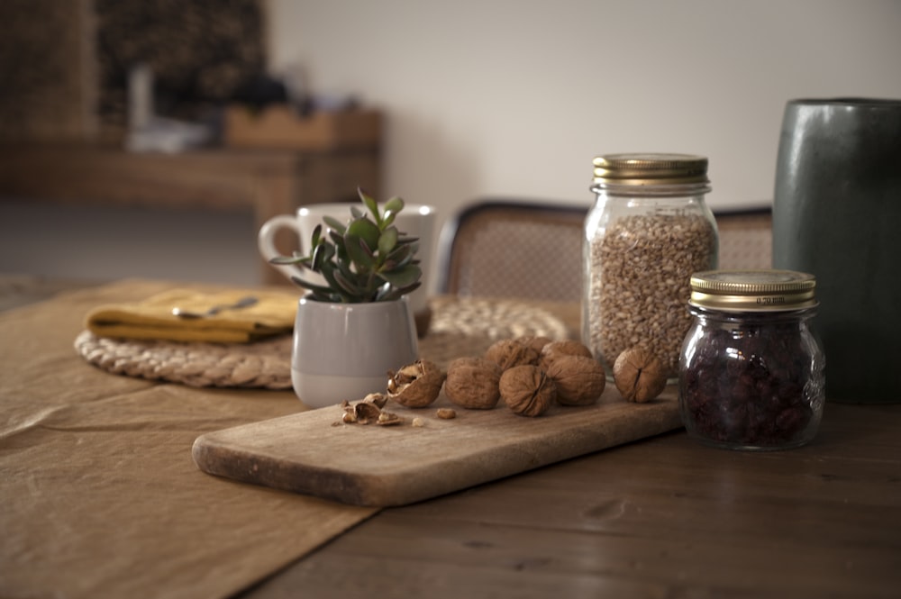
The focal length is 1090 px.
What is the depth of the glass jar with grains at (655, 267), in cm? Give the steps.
Opposite edges: (669, 153), (669, 381)
Physical size: about 19.2 cm
Size in the image = 381 - 153 = 228 px
Depth = focal length * physical size / size in the image = 1090 * 19.2 / 228 = 91.8 cm
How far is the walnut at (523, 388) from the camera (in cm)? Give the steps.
Opposite edges: (499, 391), (555, 391)
Physical size: about 4.2 cm
Size in the image = 555 - 499 = 56 px
Depth = focal length * physical size / size in the image = 1090 * 4.2 / 56 = 81.8 cm
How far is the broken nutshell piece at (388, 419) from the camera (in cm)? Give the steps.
Opposite edges: (376, 417), (403, 423)
Physical size: about 2.0 cm
Size in the image = sqrt((403 - 376)^2 + (423 - 417)^2) = 28 px
Depth = focal length * physical size / size in the image = 1090 * 2.0 / 28 = 77.9 cm
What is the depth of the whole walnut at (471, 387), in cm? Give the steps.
Opposite edges: (444, 383), (499, 383)
Physical size: about 4.3 cm
Size in the image = 499 - 444 = 55 px
Depth = focal length * physical size / size in the image = 1090 * 4.3 / 55 = 85.2 cm
